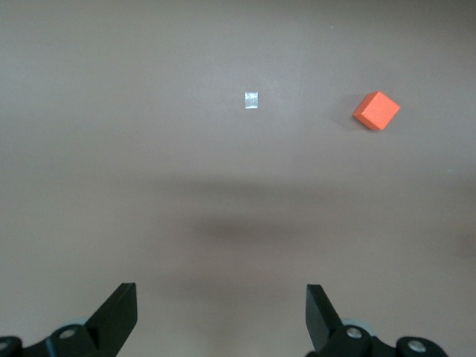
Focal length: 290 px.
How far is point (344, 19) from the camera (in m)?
0.517
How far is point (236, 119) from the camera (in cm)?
55.9
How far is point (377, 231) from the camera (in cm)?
59.1
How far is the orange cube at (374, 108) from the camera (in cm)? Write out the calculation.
Physical size ≈ 5.7 cm
Opposite edges: (363, 100), (389, 120)
Size in the image = √((389 − 363)² + (120 − 100)²) = 33 px
Depth = focal length × physical size ÷ size in the image = 290 × 5.7 ÷ 33 = 50.1 cm
